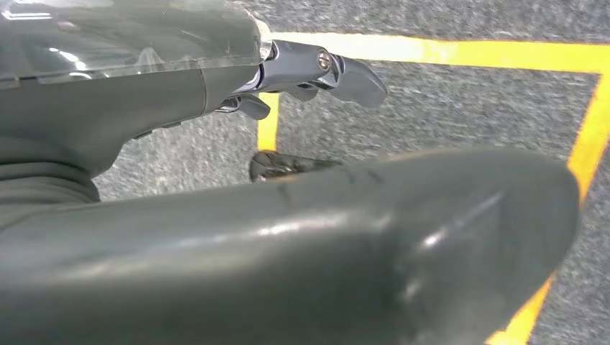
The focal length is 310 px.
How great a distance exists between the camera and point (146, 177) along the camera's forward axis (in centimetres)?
56.4

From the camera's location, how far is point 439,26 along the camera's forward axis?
377mm

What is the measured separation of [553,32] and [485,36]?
2.70 inches

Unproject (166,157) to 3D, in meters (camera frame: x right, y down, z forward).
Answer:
(-0.240, -0.030, 0.540)

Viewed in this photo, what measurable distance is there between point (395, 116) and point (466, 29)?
129mm

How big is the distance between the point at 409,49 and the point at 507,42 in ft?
0.360

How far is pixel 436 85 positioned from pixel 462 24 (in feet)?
0.243

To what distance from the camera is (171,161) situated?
21.19 inches

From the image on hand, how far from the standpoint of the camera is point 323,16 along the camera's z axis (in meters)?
0.408

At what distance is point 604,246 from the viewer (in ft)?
1.302

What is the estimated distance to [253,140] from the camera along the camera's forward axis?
0.486 m

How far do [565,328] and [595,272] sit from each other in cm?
9.7

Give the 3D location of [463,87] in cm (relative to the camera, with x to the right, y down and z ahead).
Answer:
(19.9, -11.0, 38.8)

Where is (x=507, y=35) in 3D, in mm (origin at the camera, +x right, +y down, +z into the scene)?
(237, -163, 361)

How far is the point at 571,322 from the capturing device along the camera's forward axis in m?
0.434

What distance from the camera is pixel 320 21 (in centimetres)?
41.1

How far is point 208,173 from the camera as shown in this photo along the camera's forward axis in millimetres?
524
